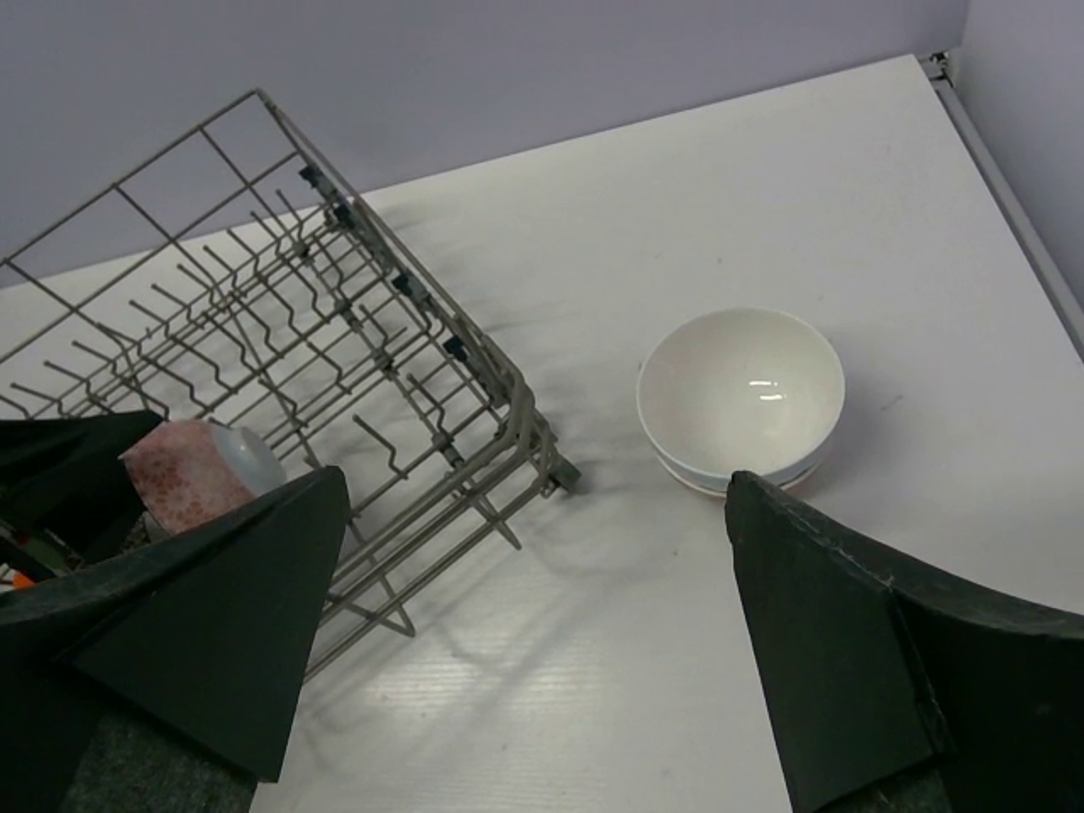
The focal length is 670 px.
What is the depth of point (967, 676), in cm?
6.1
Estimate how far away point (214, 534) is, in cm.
10.1
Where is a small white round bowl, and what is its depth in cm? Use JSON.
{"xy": [739, 390], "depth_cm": 46.2}
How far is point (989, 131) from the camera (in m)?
0.569
